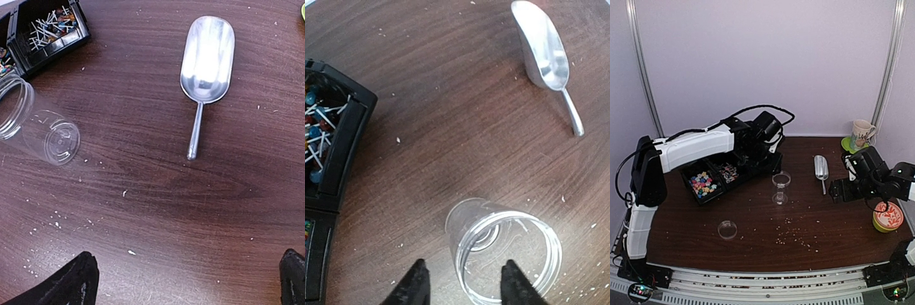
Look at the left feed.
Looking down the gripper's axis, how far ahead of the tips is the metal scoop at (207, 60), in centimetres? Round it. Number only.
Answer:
19
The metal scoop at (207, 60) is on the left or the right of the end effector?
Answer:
right
